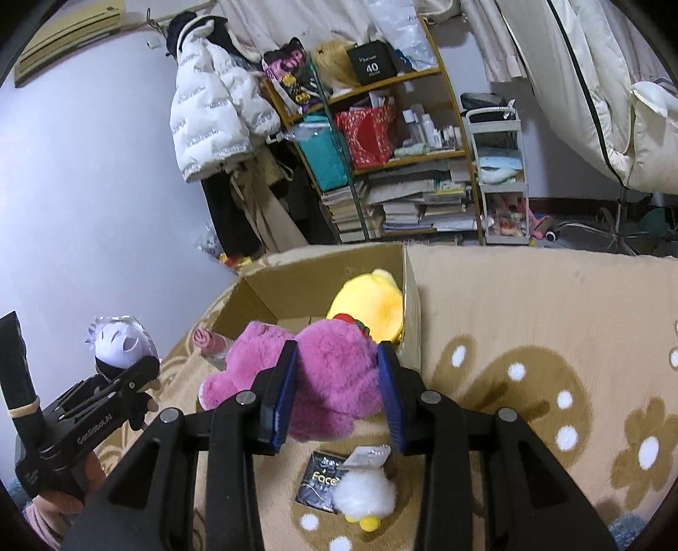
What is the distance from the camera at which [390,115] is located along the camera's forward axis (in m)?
0.86

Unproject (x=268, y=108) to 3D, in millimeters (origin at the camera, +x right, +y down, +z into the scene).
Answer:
(-284, -702, 869)

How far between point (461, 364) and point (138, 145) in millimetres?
1521

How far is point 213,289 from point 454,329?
4.339 feet

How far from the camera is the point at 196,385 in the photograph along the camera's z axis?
392 millimetres

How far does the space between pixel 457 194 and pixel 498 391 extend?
889 millimetres

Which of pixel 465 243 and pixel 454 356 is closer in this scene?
pixel 454 356

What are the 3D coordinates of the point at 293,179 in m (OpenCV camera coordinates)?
(-0.219, -0.504, 1.208)

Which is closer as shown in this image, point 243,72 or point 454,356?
point 454,356

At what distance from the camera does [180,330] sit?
46.79 inches

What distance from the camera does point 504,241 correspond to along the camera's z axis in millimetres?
902

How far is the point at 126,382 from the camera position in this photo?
13.8 centimetres

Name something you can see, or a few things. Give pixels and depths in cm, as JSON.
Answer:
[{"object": "white cart", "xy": [503, 168], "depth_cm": 73.0}, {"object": "pink plush bear", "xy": [331, 381], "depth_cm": 10.2}, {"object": "yellow plush", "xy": [368, 300], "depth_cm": 25.3}, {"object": "dark packet", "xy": [321, 478], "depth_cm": 20.7}, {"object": "box", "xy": [263, 296], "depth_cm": 39.9}, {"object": "pink-capped bottle", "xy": [209, 343], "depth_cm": 24.5}]

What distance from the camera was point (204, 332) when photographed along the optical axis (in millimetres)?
255

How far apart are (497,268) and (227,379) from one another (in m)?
0.39

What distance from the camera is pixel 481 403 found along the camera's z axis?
0.22m

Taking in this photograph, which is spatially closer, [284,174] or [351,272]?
[351,272]

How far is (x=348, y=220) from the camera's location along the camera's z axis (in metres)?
1.17
